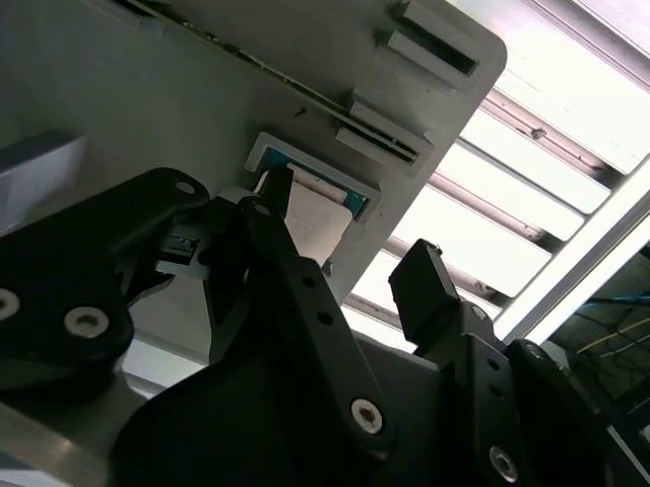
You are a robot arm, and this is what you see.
Between the spot at (209, 73) and the spot at (433, 458), the lens is nearest to the spot at (433, 458).
The spot at (531, 43) appears at a camera distance of 6.3 inches.
From the camera's viewpoint, the farther of the spot at (573, 249) and the spot at (611, 130) is the spot at (573, 249).
The picture puts the spot at (425, 111) at a depth of 6.5 inches.
The z-distance from the camera to the spot at (80, 100) is 6.5 inches.
The estimated distance from the spot at (209, 73) to the spot at (531, 43) is 5.1 inches.
